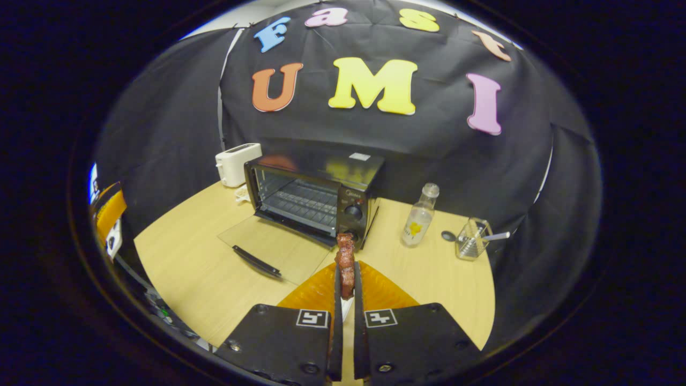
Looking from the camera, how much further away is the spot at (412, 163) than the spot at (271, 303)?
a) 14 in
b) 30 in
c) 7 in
a) 14 in

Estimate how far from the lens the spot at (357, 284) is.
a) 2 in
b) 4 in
b) 4 in

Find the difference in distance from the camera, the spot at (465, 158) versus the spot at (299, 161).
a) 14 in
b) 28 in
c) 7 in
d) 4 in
d) 4 in

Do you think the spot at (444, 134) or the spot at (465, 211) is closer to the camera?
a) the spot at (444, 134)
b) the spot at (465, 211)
a) the spot at (444, 134)

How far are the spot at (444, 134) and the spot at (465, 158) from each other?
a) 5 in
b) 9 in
a) 5 in

